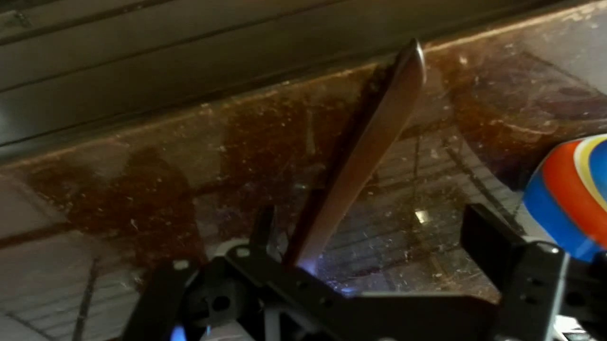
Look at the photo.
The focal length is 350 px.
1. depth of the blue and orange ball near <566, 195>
0.239m
